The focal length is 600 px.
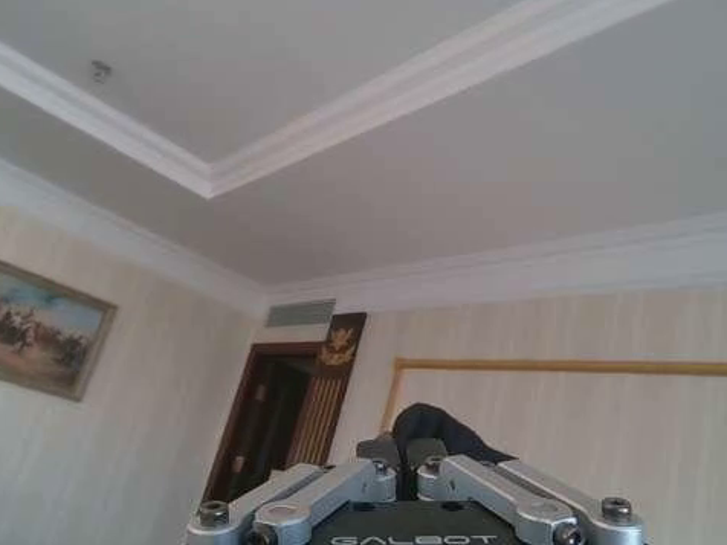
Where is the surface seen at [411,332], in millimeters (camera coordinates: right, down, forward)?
(239, 302, 3008)

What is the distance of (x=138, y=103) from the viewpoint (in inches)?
101.05

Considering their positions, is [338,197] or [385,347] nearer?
[338,197]

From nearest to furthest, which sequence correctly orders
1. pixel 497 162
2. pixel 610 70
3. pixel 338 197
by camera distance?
pixel 610 70 → pixel 497 162 → pixel 338 197

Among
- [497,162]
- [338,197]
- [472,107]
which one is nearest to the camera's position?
[472,107]

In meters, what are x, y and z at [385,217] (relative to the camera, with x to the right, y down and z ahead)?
(0.098, -0.243, 2.738)

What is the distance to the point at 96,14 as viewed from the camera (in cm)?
207.9

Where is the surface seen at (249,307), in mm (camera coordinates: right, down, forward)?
(-795, 250, 4194)

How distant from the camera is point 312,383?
11.095ft

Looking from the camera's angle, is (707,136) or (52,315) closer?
(707,136)

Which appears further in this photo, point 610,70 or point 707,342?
point 707,342

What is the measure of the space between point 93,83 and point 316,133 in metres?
0.967

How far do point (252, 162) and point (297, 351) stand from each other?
1367 mm

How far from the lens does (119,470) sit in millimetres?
3502

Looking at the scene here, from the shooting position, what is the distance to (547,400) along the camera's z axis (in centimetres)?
227.7

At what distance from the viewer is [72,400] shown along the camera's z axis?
11.086ft

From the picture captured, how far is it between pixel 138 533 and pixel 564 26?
3.497 metres

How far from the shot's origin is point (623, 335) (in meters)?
2.175

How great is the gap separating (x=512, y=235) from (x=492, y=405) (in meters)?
0.726

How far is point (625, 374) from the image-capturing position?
2.099 m

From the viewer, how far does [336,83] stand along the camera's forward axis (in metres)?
2.110

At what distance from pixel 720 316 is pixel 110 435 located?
318.9 centimetres

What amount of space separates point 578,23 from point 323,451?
2.326 metres
